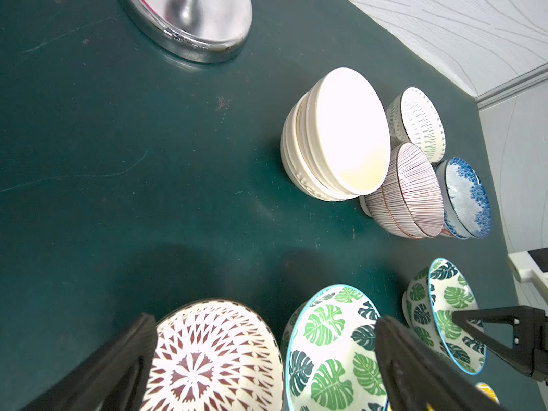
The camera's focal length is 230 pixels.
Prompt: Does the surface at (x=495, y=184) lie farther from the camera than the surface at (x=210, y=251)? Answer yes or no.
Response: yes

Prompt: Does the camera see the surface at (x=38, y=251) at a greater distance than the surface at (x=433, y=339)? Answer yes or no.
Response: no

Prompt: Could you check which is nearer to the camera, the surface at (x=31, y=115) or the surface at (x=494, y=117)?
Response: the surface at (x=31, y=115)

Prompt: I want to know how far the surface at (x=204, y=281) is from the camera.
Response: 8.1 inches

